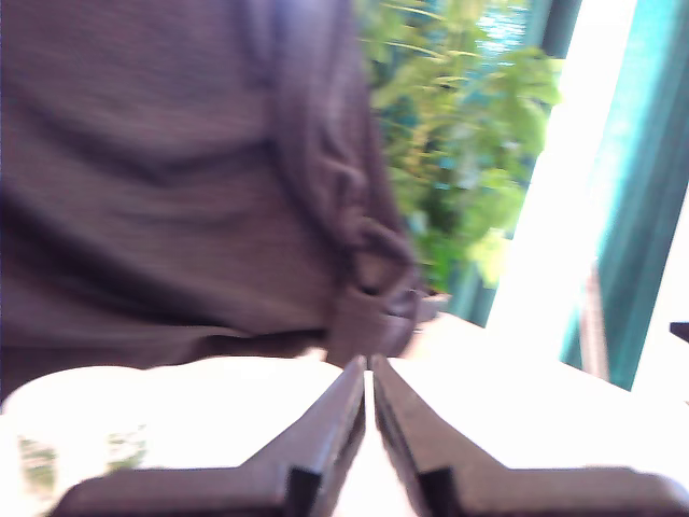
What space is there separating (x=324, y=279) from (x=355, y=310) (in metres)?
0.064

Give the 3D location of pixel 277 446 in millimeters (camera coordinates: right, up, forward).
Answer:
(-12, -33, 86)

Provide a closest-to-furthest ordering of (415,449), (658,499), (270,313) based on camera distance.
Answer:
(658,499) < (415,449) < (270,313)

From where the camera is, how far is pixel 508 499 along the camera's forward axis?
0.053 metres

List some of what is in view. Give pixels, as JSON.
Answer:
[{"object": "dark cloth", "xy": [162, 183]}]

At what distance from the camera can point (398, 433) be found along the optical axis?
89mm

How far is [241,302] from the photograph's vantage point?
554 millimetres

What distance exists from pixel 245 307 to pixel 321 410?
47.3 centimetres

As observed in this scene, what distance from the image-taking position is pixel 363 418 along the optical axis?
118mm

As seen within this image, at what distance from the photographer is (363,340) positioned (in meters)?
0.589

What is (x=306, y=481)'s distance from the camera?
0.067m

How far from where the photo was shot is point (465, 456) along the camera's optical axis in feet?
0.265

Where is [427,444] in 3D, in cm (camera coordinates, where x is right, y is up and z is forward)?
(1.4, -3.3, 8.5)

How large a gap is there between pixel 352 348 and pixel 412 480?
520mm

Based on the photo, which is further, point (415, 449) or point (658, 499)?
point (415, 449)

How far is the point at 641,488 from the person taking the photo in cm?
5.3

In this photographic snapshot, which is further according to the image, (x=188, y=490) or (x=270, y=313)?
(x=270, y=313)

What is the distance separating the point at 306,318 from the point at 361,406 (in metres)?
0.498
